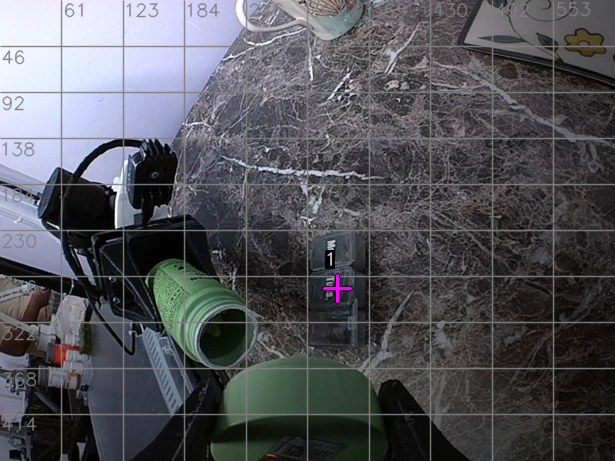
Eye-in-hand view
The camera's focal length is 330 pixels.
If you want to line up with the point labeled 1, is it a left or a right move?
right

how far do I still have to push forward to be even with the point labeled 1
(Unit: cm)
13

